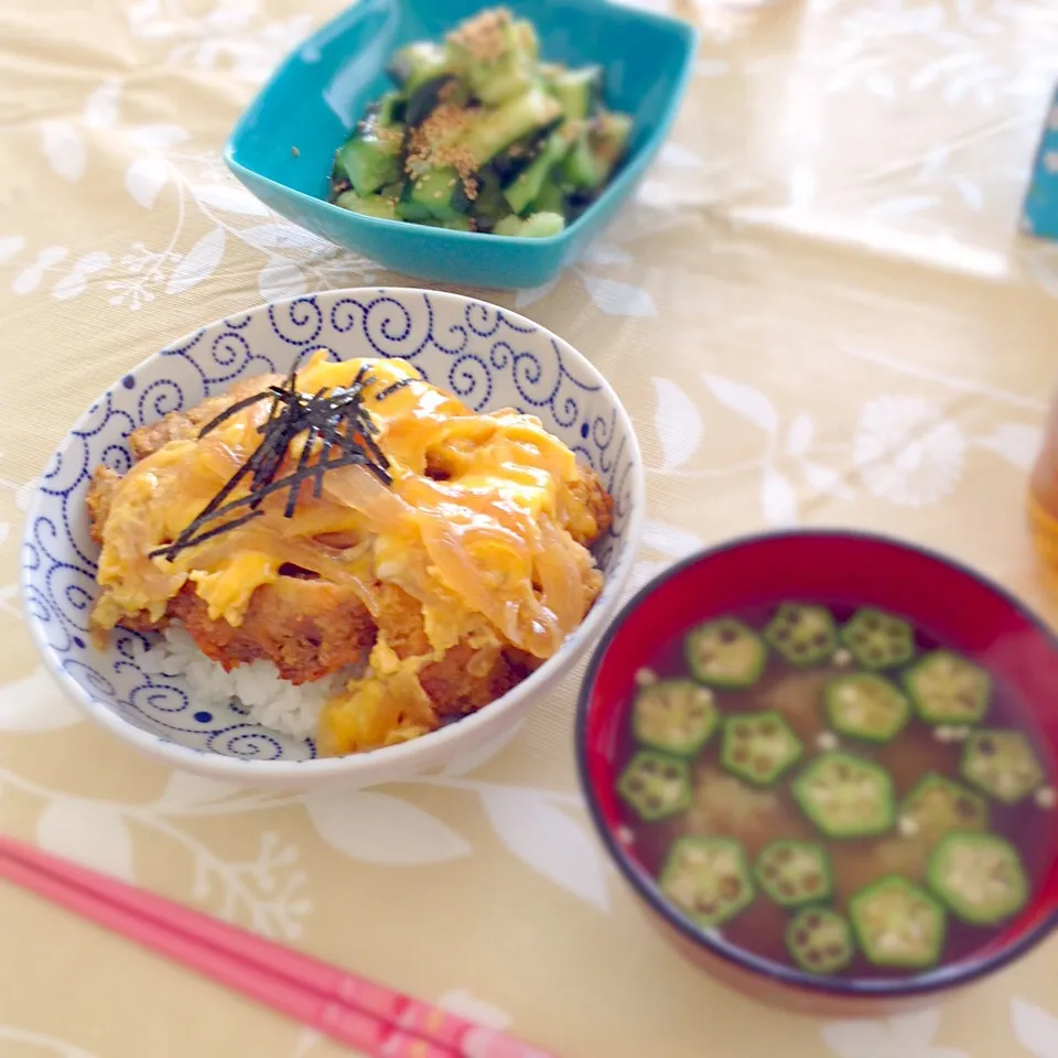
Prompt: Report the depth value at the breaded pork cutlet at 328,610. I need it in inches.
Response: 14.3

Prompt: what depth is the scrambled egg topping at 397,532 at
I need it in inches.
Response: 14.2

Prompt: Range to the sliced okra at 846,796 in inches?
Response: 12.7

